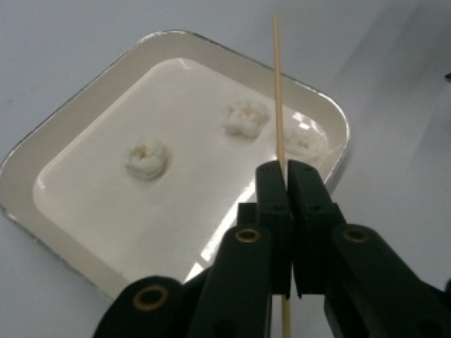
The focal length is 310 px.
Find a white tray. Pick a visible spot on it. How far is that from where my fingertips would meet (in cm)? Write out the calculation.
Where the fingertips would meet: pixel (280, 186), depth ~ 11.2 cm
White tray: pixel (130, 228), depth ~ 15.9 cm
Forward = object depth - fingertip depth = 15.9 - 11.2 = 4.7 cm
Right of the fingertips ~ -7.4 cm
Down from the fingertips ~ 2.5 cm
Straight-line distance = sqrt(forward**2 + right**2 + down**2) = sqrt(4.7**2 + (-7.4)**2 + 2.5**2) = 9.1 cm
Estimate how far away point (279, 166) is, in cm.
10.0
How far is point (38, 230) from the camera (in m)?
0.15
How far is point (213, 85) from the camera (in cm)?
20.4
